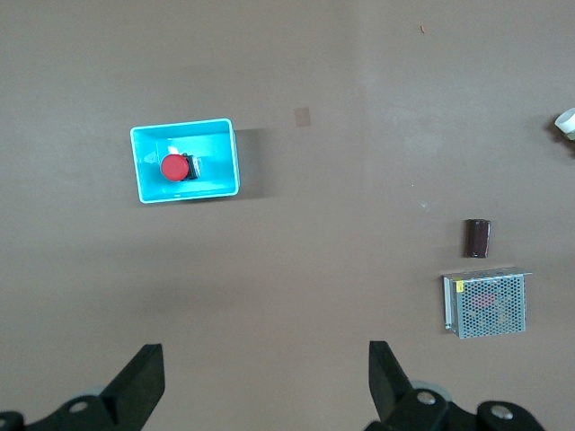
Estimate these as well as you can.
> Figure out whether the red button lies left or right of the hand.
Left
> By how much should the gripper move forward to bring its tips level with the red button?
Approximately 332 mm
